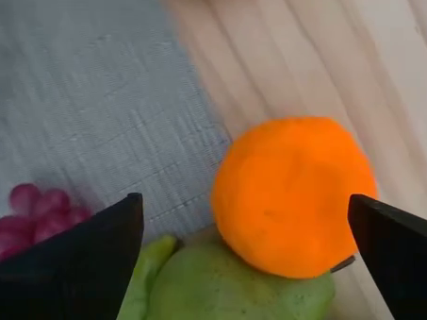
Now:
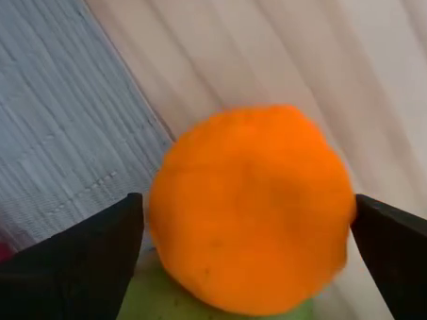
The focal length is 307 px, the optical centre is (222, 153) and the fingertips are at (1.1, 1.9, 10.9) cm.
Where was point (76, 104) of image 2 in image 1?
[157, 105]
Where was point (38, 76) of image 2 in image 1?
[131, 82]
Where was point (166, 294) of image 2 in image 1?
[217, 257]
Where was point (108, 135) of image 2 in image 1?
[179, 132]
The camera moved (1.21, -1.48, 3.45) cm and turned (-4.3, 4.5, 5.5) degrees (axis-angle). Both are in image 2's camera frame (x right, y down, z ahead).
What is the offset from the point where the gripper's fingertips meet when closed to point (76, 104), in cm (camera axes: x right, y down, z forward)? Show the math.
Same point in image 1: (157, 105)
Lens distortion: small
With the camera's turn undone = (157, 105) rotated by (4.3, -4.5, -5.5) degrees = (125, 88)
Disparity in x = 125 - 76 = 49 px
Pixels from centre = 125 - 222 = -97 px
Depth = (focal length * move right - pixels from centre * move ahead) / disparity = (307 * 1.21 - (-97) * 3.45) / 49 = (371.47 - (-334.65)) / 49 = 706.12 / 49 = 14.4 cm
Right of the camera = (x - centre x) * depth / focal length = (76 - 222) * 14.4 / 307 = -6.8 cm
Down from the camera = (y - centre y) * depth / focal length = (104 - 153) * 14.4 / 307 = -2.3 cm
From the fingertips = (right, down, depth) - fingertips = (-6.8, -2.3, 14.4) - (1.1, 1.9, 10.9) = (-7.9, -4.2, 3.5) cm
Between the fingers? no
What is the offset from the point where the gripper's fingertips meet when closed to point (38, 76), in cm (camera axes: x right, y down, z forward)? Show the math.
Same point in image 1: (131, 82)
Lens distortion: small
With the camera's turn undone = (131, 82) rotated by (4.3, -4.5, -5.5) degrees = (94, 66)
Disparity in x = 94 - 38 = 56 px
Pixels from centre = 94 - 222 = -128 px
Depth = (focal length * move right - pixels from centre * move ahead) / disparity = (307 * 1.21 - (-128) * 3.45) / 56 = (371.47 - (-441.6)) / 56 = 813.07 / 56 = 14.5 cm
Right of the camera = (x - centre x) * depth / focal length = (38 - 222) * 14.5 / 307 = -8.7 cm
Down from the camera = (y - centre y) * depth / focal length = (76 - 153) * 14.5 / 307 = -3.6 cm
From the fingertips = (right, down, depth) - fingertips = (-8.7, -3.6, 14.5) - (1.1, 1.9, 10.9) = (-9.8, -5.5, 3.6) cm
Between the fingers? no
